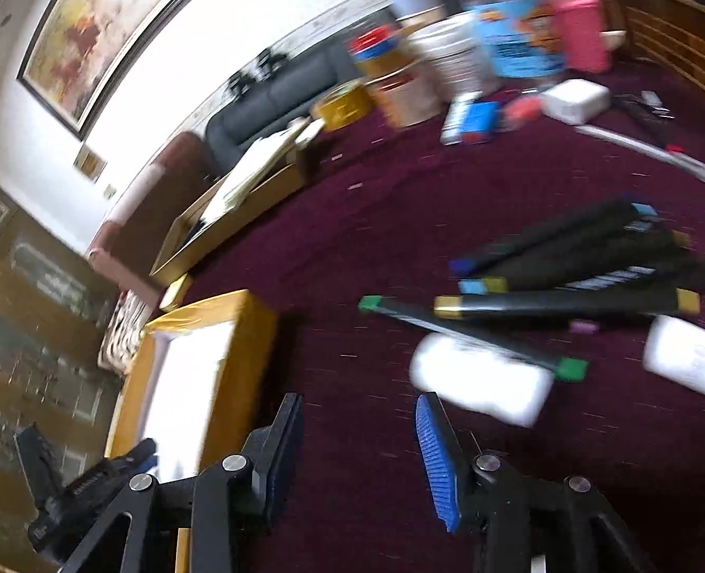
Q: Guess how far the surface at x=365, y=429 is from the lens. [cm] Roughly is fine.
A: 19
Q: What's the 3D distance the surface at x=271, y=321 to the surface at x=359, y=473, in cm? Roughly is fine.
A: 15
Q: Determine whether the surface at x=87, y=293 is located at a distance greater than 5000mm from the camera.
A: no
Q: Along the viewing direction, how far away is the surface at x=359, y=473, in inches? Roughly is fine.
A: 7
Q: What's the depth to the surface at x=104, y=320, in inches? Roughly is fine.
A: 97
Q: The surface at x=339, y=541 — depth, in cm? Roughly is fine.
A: 15
